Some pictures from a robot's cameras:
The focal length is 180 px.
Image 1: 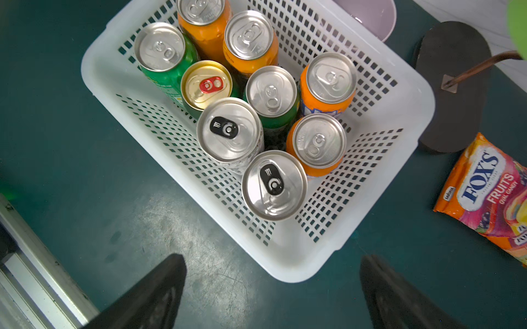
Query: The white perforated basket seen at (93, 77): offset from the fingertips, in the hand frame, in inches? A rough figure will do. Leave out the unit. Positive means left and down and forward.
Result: 8, -3, 7
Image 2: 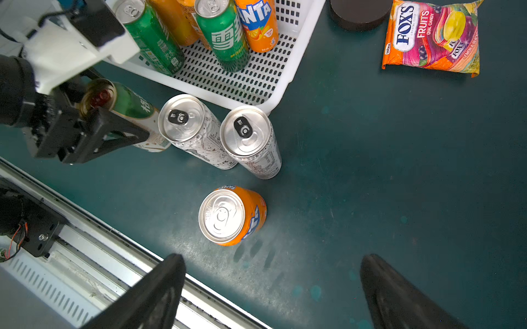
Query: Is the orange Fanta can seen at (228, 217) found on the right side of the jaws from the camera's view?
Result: nope
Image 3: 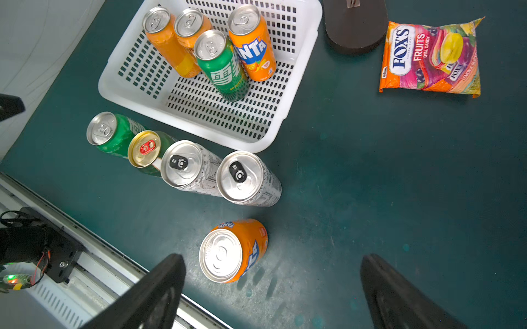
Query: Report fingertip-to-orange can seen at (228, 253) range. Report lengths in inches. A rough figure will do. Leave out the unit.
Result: 5
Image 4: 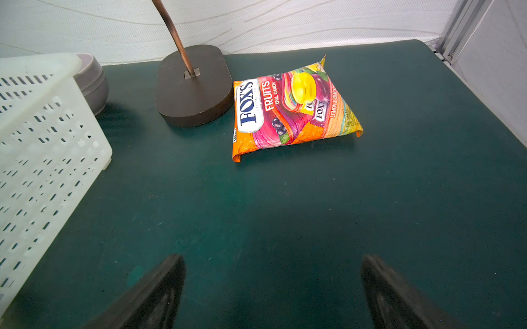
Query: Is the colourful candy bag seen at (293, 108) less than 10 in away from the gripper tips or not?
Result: yep
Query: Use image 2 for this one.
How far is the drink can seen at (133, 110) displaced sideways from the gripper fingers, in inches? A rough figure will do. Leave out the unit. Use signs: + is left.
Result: 7
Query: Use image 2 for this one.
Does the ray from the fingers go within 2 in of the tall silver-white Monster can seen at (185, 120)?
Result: nope
